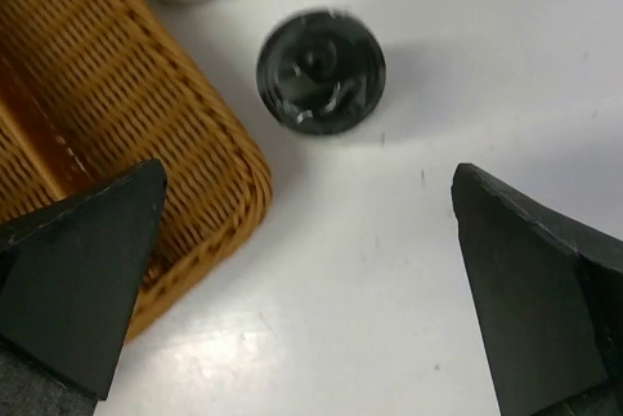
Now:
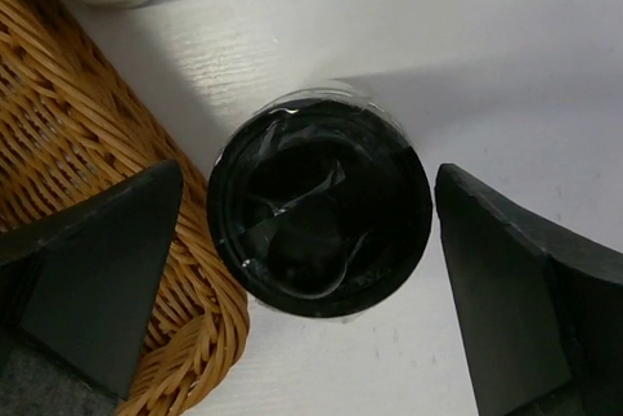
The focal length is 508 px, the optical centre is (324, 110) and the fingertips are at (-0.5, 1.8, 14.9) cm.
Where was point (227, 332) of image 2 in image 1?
[258, 196]
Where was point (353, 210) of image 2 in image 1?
[341, 67]
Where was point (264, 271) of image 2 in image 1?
[291, 107]
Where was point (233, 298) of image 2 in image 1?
[263, 172]
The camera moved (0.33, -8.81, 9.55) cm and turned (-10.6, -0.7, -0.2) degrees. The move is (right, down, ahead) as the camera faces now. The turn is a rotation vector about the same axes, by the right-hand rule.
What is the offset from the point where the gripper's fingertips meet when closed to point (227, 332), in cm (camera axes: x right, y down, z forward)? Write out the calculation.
Match in image 1: (258, 196)
Lens distortion: small
With the camera's turn undone = (258, 196) rotated by (10.6, 0.7, 0.2) degrees = (265, 101)
Shift in y = 101 - 332 = -231 px
Pixels from centre = 101 - 110 = -9 px
Depth = (focal length · move down - pixels from centre · move ahead) / shift = (508 · (-8.81) - (-9) · 9.55) / (-231) = (-4475.48 - (-85.95)) / (-231) = -4389.53 / (-231) = 19.0 cm
Right of the camera = (x - centre x) · depth / focal length = (227 - 324) · 19.0 / 508 = -3.6 cm
Down from the camera = (y - centre y) · depth / focal length = (332 - 110) · 19.0 / 508 = 8.3 cm
From the fingertips = (right, down, depth) - fingertips = (-3.6, 8.3, 19.0) - (-0.5, 1.8, 14.9) = (-3.1, 6.5, 4.1) cm
Would closing now pinch that exact spot? no
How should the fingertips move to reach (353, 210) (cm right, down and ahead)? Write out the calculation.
Match in image 1: (341, 67)
Lens distortion: small
With the camera's turn undone = (341, 67) rotated by (10.6, 0.7, 0.2) degrees = (348, -30)
Shift in y = -30 - 210 = -240 px
Pixels from centre = -30 - 110 = -140 px
Depth = (focal length · move down - pixels from centre · move ahead) / shift = (508 · (-8.81) - (-140) · 9.55) / (-240) = (-4475.48 - (-1337)) / (-240) = -3138.48 / (-240) = 13.1 cm
Right of the camera = (x - centre x) · depth / focal length = (353 - 324) · 13.1 / 508 = 0.7 cm
Down from the camera = (y - centre y) · depth / focal length = (210 - 110) · 13.1 / 508 = 2.6 cm
From the fingertips = (right, down, depth) - fingertips = (0.7, 2.6, 13.1) - (-0.5, 1.8, 14.9) = (1.2, 0.8, -1.8) cm
Would closing now pinch that exact spot? yes
